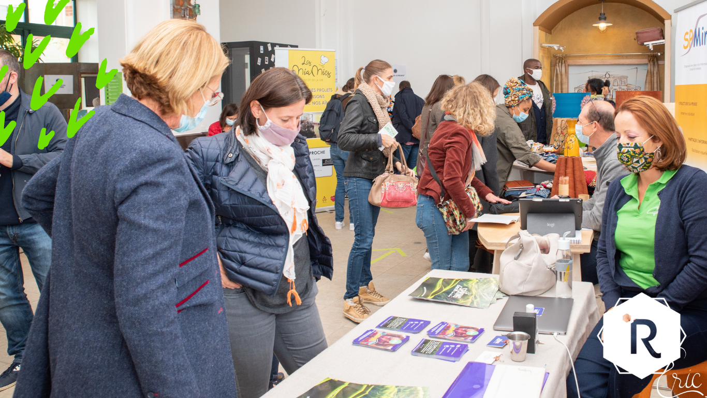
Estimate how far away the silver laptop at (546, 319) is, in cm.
199.6
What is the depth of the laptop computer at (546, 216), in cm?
294.7
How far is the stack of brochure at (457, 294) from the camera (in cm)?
225.4
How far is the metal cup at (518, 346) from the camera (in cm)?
163.4
